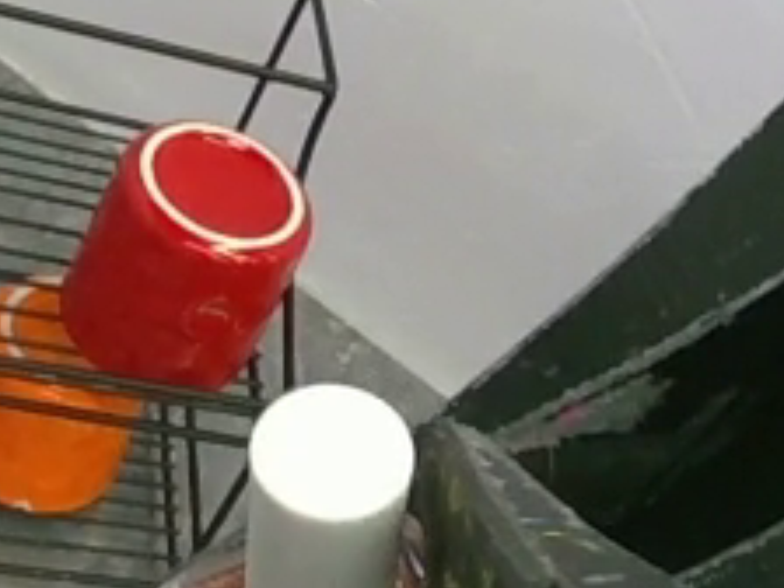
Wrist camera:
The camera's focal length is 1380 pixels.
<question>If a robot that mixes up left and right were told to grab the one on the right in this view, which of the orange cup at pixel column 36, row 460 or the white cylindrical cap at pixel column 330, row 446 would it grab?</question>
<answer>The orange cup</answer>
<question>If the camera were focused on the orange cup at pixel column 36, row 460, would switching to the white cylindrical cap at pixel column 330, row 446 mean focusing nearer?</question>
<answer>Yes</answer>
<question>Suppose the red cup at pixel column 201, row 232 stays put and the orange cup at pixel column 36, row 460 gets nudged toward it. Seen from the camera, does the orange cup at pixel column 36, row 460 slide right or left?</question>
<answer>Right</answer>
<question>After turning the picture upside down, would the orange cup at pixel column 36, row 460 end up nearer the top edge than the red cup at pixel column 201, row 232?</question>
<answer>Yes</answer>
<question>If a sideways scanning beam hits the red cup at pixel column 201, row 232 after the white cylindrical cap at pixel column 330, row 446, is it travelling toward the left or right?</question>
<answer>Left</answer>
<question>Scanning this photo from bottom to top, which of the red cup at pixel column 201, row 232 or the white cylindrical cap at pixel column 330, row 446 do you reach last?</question>
<answer>The red cup</answer>
